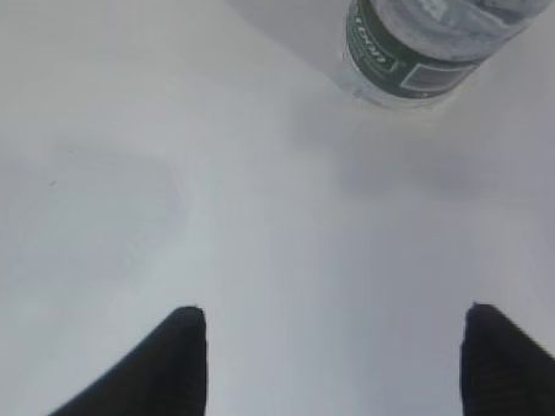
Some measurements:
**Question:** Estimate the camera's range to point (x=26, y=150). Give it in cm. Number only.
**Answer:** 27.1

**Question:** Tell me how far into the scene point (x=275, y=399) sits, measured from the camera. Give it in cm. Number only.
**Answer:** 26.4

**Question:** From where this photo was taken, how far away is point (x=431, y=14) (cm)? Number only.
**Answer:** 17.2

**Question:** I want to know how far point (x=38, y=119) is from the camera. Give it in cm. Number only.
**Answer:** 27.2

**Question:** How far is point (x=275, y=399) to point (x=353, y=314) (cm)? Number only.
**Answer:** 4.9

